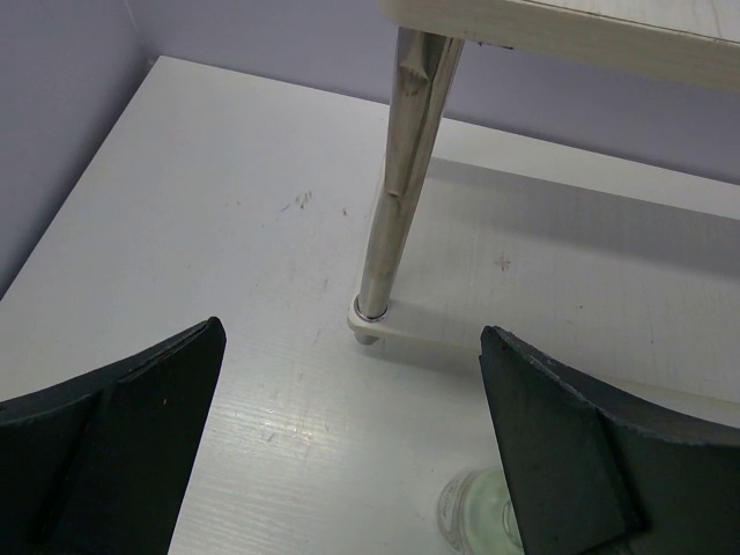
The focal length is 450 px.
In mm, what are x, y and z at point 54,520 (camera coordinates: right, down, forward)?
(-51, 39, 73)

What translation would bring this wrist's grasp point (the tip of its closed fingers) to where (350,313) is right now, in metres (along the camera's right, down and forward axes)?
(-0.009, 0.011, 0.233)

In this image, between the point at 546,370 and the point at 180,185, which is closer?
the point at 546,370

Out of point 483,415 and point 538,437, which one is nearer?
point 538,437

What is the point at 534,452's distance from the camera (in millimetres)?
101

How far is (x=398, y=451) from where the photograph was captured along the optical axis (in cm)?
39.8

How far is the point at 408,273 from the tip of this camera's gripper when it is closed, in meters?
0.258

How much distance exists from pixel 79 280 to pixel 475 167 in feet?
1.359

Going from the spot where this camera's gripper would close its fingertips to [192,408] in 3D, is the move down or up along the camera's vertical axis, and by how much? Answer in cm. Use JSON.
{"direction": "down", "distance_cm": 1.8}

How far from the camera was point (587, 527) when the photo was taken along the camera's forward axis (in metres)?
0.076

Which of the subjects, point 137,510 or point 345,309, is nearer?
point 137,510

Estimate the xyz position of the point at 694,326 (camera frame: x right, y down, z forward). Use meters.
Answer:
(0.292, 0.041, 0.401)

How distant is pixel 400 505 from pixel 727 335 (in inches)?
12.84

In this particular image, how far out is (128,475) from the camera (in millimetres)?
94

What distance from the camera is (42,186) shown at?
467 millimetres

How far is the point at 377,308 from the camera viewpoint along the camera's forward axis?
1.198 ft

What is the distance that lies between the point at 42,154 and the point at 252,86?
25.1cm

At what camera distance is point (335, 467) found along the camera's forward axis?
388mm

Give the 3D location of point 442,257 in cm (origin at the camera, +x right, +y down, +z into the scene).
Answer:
(6.7, -2.1, 41.3)

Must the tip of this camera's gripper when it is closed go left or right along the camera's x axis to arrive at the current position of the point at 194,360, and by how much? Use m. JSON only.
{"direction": "left", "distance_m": 0.043}

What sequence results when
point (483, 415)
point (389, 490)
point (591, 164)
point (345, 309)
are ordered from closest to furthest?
point (389, 490)
point (483, 415)
point (345, 309)
point (591, 164)

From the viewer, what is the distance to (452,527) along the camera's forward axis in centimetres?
35.8

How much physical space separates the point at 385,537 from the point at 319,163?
1.278 feet

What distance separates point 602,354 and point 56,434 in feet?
1.316

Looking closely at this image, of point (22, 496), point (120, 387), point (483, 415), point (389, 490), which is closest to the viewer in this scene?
point (22, 496)

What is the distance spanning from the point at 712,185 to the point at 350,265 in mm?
472

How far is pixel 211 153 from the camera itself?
525 millimetres
